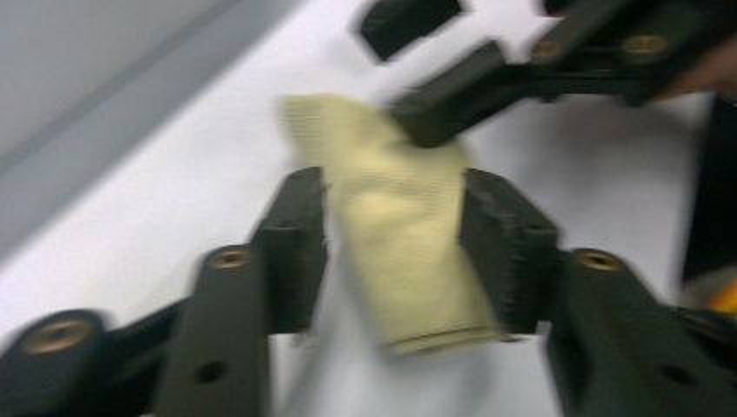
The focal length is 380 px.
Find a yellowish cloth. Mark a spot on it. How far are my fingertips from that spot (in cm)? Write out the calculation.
Where the fingertips would meet: pixel (402, 230), depth ≈ 11.2 cm
Yellowish cloth: pixel (395, 181), depth ≈ 10.7 cm
Forward = object depth - fingertip depth = 10.7 - 11.2 = -0.5 cm
Right of the fingertips ≈ -0.3 cm
Down from the fingertips ≈ -1.4 cm
Straight-line distance = √(forward² + right² + down²) = √((-0.5)² + (-0.3)² + (-1.4)²) = 1.5 cm
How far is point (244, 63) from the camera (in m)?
0.172
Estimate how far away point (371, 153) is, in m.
0.109
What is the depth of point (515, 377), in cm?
12.4
